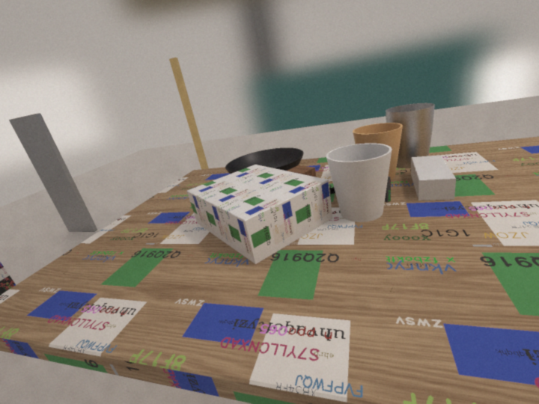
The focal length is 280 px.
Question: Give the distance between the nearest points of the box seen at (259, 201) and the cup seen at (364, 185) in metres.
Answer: 0.006 metres

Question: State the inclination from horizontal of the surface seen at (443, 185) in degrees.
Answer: 90 deg

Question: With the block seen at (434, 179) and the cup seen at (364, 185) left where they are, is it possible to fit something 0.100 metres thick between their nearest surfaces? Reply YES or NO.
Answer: NO

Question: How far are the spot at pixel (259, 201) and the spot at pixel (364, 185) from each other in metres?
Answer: 0.142 metres

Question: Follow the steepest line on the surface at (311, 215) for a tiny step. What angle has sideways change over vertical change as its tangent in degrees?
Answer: 0 deg

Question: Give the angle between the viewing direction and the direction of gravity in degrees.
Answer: 67 deg

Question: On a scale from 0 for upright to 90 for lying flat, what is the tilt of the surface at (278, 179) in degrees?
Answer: 90 deg

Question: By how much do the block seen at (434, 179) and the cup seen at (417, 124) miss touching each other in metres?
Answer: 0.033 metres

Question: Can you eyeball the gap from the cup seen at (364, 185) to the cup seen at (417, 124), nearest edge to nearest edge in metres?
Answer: 0.150 metres

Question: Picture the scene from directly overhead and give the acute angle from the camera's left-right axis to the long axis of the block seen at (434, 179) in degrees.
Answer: 71 deg

